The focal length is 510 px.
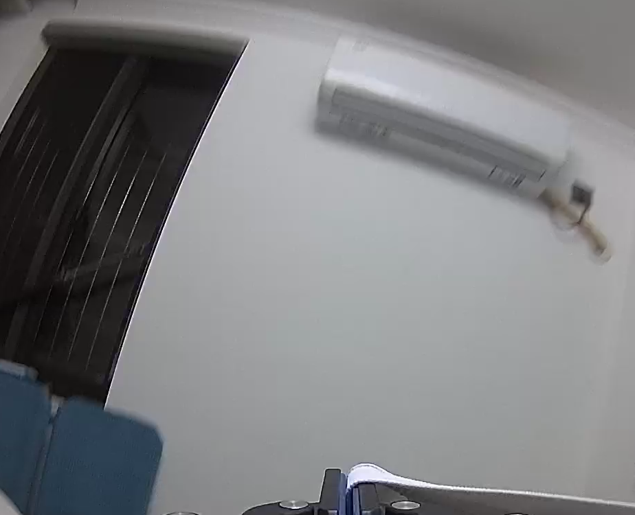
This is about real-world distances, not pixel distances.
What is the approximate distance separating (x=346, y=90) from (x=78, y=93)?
1.112 metres

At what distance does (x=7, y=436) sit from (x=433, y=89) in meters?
1.677

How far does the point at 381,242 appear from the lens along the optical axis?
158.9 cm

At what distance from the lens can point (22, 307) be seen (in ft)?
5.320

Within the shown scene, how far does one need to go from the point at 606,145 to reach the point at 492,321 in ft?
2.885

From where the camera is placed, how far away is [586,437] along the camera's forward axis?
4.646ft

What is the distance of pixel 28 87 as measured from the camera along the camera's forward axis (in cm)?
187.8

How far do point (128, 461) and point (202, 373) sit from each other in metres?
0.350

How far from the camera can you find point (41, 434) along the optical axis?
51.57 inches

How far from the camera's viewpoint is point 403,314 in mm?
1526

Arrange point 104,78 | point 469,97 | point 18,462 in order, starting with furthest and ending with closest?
1. point 104,78
2. point 469,97
3. point 18,462

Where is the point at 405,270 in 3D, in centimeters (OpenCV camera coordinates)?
(27.0, 3.6, 156.6)

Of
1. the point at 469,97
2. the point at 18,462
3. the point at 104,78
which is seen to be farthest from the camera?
the point at 104,78

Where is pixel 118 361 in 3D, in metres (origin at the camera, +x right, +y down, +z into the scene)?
(-0.620, 0.301, 1.483)

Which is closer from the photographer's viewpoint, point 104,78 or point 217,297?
point 217,297

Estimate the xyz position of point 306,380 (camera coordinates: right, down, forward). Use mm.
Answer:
(-32, 355, 1464)

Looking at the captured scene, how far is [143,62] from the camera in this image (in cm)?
188.9

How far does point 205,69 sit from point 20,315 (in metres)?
1.138

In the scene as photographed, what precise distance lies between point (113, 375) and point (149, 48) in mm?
1276

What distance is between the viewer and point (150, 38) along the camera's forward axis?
1.826 m

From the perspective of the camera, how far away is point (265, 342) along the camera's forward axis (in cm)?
149.6

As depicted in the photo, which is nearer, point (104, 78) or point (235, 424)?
point (235, 424)

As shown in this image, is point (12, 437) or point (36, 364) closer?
point (12, 437)
